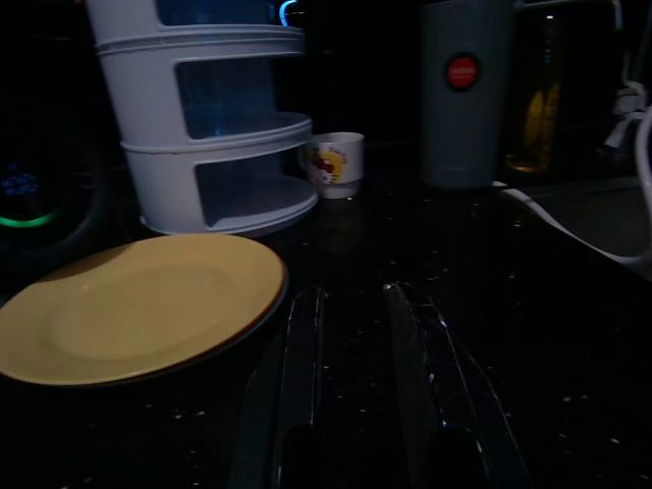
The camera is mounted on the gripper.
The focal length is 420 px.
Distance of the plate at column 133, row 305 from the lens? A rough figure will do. Around 34 cm.
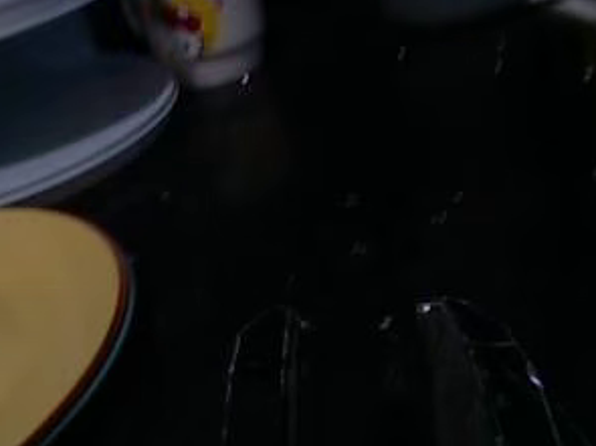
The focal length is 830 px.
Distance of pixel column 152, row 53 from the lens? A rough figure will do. Around 57 cm.
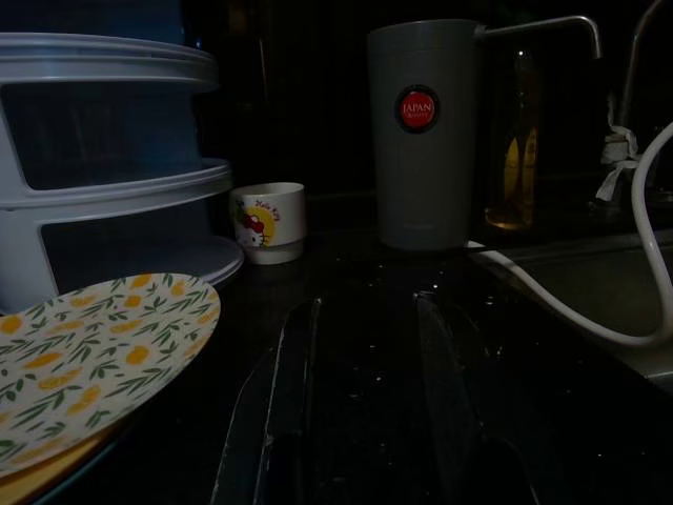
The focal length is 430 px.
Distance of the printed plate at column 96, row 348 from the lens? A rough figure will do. Around 28 cm.
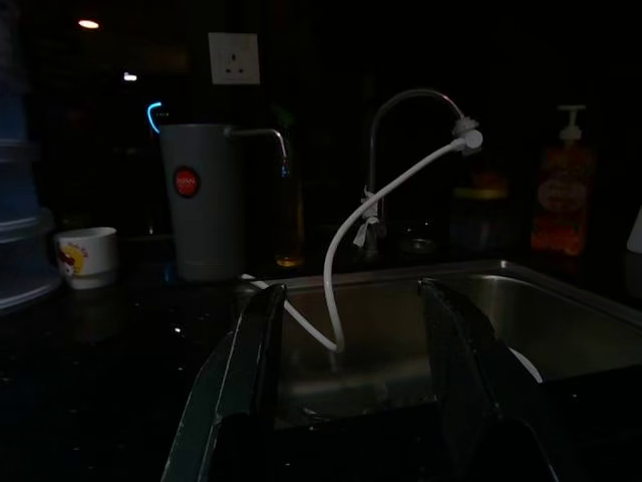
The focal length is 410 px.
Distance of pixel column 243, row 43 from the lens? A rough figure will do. Around 69 cm.
